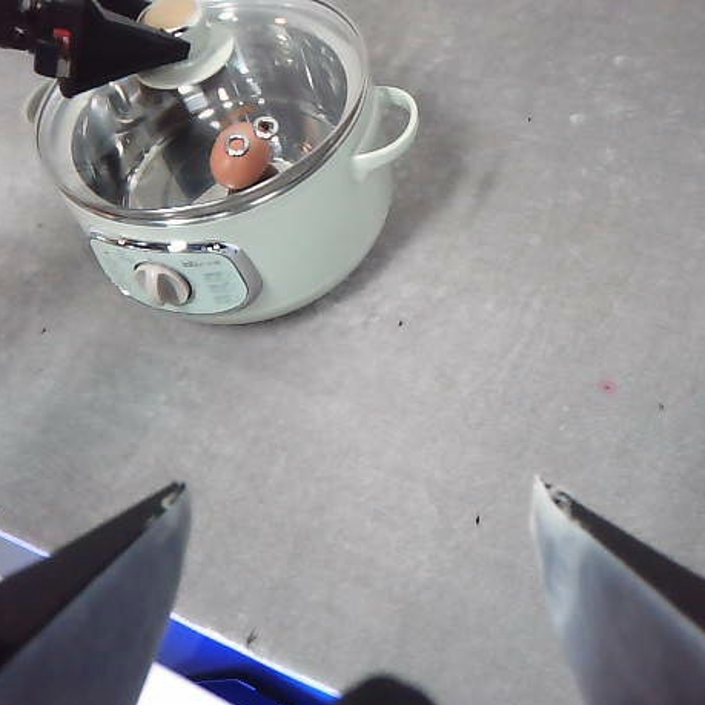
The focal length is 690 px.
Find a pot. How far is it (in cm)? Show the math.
Pixel: (315, 231)
Endpoints: (89, 240), (381, 86)
Size in pixels = sqrt((381 - 89)**2 + (240 - 86)**2) = 330 px
True size ~ 22.5 cm
Distance = focal length * true size / size in pixels = 690 * 22.5 / 330 = 47.0 cm
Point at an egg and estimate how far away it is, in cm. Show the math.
Pixel: (235, 158)
Endpoints: (215, 180), (260, 135)
Size in pixels = sqrt((260 - 215)**2 + (180 - 135)**2) = 64 px
True size ~ 4.8 cm
Distance = focal length * true size / size in pixels = 690 * 4.8 / 64 = 51.8 cm
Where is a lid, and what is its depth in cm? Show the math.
Pixel: (292, 62)
Endpoints: (66, 194), (358, 33)
Size in pixels = sqrt((358 - 66)**2 + (194 - 33)**2) = 333 px
True size ~ 23.0 cm
Distance = focal length * true size / size in pixels = 690 * 23.0 / 333 = 47.7 cm
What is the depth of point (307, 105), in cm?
54.1
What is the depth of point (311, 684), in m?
0.42
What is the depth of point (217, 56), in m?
0.46
